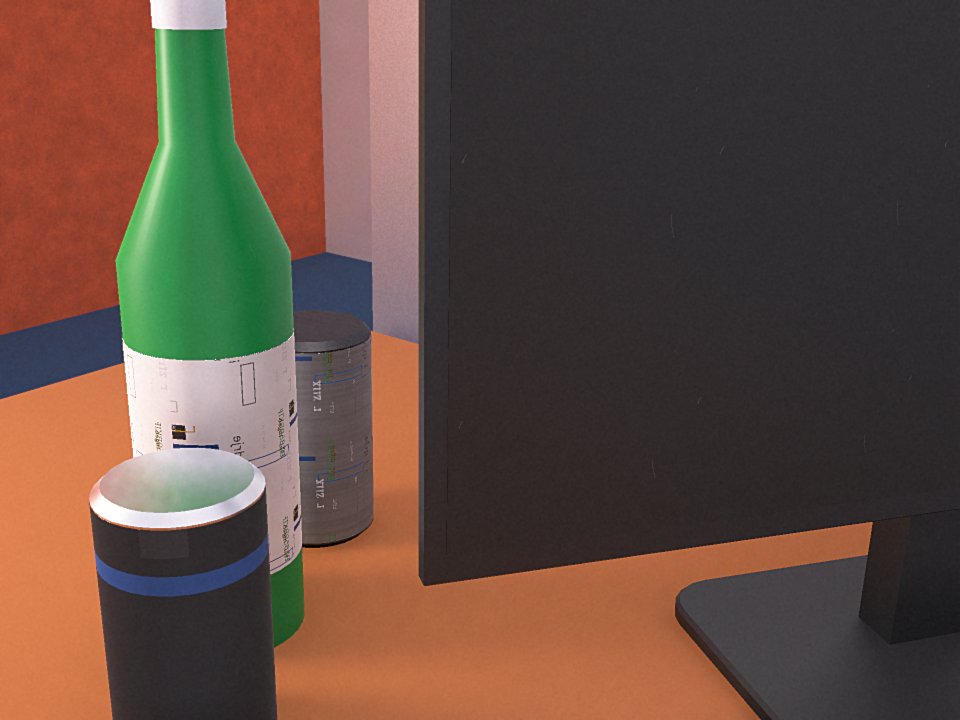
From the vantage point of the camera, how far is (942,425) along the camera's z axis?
0.485m

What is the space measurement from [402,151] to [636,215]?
696 mm

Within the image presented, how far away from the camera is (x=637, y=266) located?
1.364 feet

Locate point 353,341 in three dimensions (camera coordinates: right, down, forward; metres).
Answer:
(-0.068, -0.010, 0.601)

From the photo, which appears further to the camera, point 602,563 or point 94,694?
point 602,563

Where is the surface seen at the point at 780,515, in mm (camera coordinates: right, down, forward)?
(127, 66, 475)

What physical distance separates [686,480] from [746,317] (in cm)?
7.0

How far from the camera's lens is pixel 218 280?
1.537ft

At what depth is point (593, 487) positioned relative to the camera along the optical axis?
44.2 cm

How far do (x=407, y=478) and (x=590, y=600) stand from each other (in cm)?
17.6

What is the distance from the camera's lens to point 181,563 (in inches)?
16.12

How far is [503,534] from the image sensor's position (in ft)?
1.432

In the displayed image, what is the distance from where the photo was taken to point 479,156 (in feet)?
1.260

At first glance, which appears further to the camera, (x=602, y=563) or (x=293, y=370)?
(x=602, y=563)

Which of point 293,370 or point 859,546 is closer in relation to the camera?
point 293,370

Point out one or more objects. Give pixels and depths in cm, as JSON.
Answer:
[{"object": "bottle", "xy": [212, 293], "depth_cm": 46.9}]

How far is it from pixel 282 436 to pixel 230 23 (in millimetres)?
3406

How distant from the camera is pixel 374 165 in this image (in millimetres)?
1104
